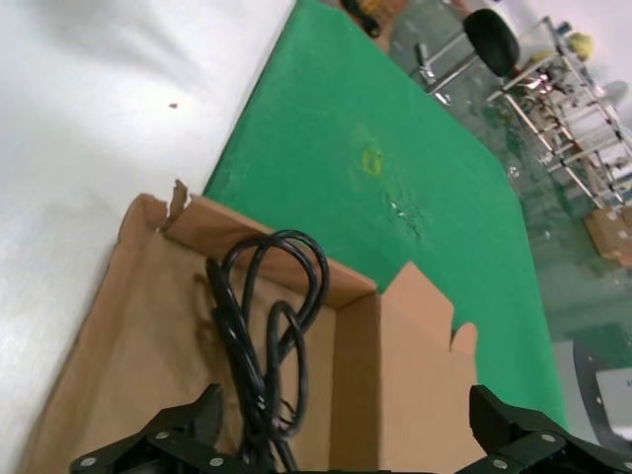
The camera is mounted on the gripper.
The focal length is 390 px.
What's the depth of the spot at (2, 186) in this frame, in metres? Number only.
0.240
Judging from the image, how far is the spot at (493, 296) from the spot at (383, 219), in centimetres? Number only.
23.5
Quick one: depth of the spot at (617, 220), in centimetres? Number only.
405.8
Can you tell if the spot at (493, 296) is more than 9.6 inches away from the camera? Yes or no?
Yes
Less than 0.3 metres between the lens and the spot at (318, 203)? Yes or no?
No
